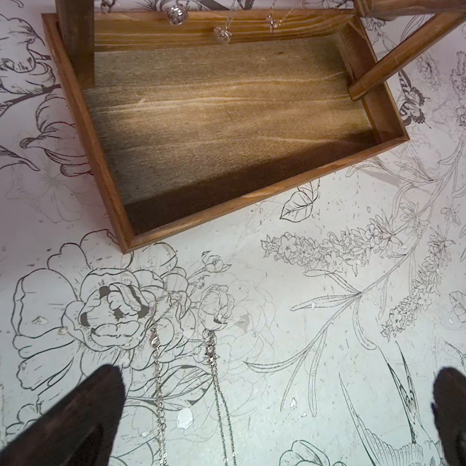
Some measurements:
1. Relative to my gripper, is the jewelry display stand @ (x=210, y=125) on the left or the right? Answer in JSON.
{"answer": "left"}
2. What is the depth gap between the gripper fingertips and the jewelry display stand, along the approach direction only? [inches] Answer in JSON.
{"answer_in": 8}
